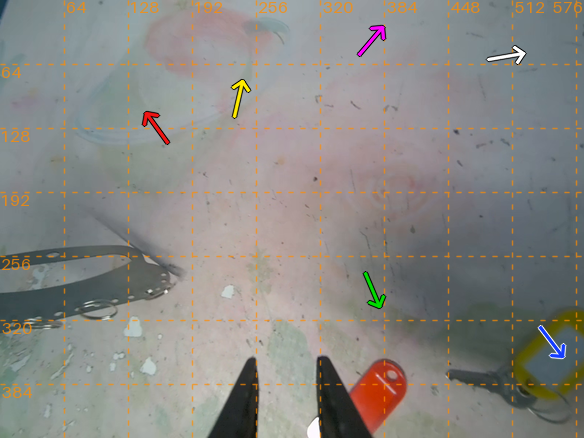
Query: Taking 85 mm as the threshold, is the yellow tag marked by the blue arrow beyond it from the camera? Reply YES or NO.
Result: YES
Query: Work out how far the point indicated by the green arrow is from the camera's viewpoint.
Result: 158 mm
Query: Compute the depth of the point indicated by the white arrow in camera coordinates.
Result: 165 mm
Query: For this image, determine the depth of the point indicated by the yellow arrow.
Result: 230 mm
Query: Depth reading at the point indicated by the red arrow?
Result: 261 mm
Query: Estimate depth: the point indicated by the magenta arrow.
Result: 198 mm
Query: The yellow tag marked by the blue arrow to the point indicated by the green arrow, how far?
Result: 90 mm
